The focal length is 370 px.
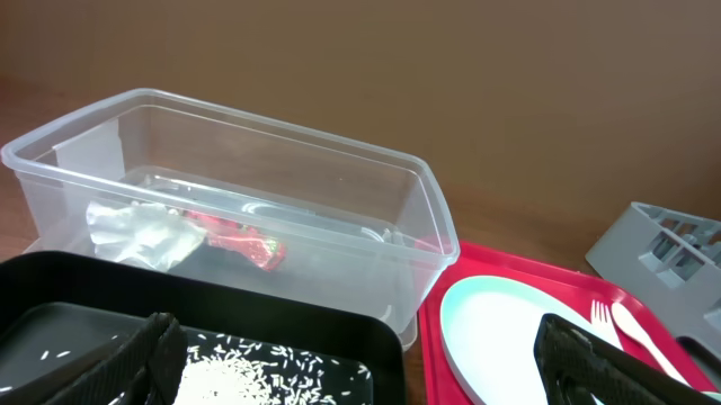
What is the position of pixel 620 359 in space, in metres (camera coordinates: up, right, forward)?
(-0.029, 0.049, 0.068)

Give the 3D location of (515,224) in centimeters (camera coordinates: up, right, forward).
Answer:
(-3.3, 24.4, 57.9)

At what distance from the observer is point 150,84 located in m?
0.55

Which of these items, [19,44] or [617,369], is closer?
[617,369]

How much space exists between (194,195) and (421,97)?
1.184 ft

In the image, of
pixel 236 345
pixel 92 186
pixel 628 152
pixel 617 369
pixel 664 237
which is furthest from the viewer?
pixel 628 152

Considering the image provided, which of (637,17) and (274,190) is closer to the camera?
(274,190)

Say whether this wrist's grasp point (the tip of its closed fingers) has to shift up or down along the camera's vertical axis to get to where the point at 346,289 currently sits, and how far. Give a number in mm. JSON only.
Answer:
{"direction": "down", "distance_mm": 31}

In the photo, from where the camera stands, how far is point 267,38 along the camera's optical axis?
525 millimetres

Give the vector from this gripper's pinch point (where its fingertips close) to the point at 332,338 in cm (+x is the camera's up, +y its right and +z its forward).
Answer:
(-6.8, -2.1, 18.0)

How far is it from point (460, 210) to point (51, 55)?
65.2 centimetres

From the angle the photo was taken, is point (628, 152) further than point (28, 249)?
Yes

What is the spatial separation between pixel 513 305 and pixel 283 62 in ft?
1.48

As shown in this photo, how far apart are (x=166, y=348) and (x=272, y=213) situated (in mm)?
337

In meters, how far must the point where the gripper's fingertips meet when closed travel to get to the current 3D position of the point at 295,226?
0.15

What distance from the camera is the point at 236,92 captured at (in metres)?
0.56

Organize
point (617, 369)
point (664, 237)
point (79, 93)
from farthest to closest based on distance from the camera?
point (79, 93) > point (664, 237) > point (617, 369)

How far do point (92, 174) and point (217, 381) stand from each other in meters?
0.21

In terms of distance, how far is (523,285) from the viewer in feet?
1.31

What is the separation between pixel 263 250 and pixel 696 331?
0.45 m

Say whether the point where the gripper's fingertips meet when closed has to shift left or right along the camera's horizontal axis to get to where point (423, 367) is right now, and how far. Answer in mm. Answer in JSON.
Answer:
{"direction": "right", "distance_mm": 50}

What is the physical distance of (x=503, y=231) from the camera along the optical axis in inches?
21.56

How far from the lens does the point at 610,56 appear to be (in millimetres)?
544

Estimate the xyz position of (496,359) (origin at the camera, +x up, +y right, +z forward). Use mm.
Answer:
(-137, 118, 319)

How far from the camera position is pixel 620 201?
67.0cm

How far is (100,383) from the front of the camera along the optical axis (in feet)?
0.22

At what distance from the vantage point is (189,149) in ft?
1.31
